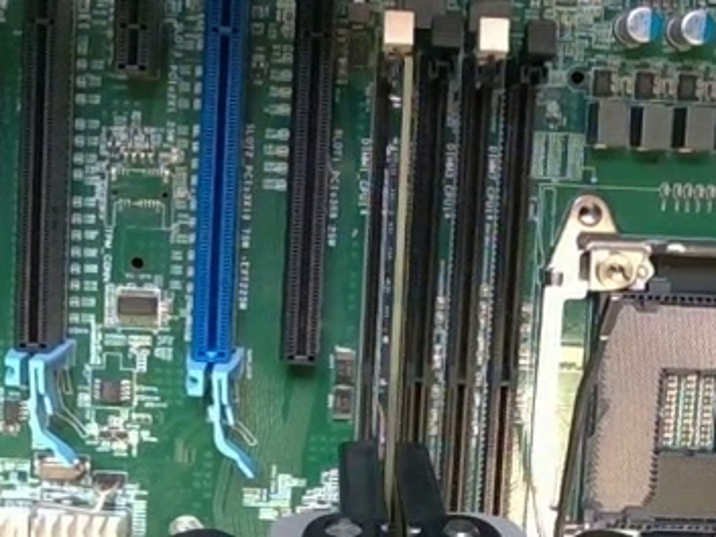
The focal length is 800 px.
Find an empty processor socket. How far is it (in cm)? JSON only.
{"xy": [690, 413], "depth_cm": 19.4}
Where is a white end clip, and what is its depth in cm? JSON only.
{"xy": [397, 31], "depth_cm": 17.1}
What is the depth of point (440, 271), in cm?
19.1
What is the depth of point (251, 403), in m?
0.193
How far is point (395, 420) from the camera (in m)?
0.191
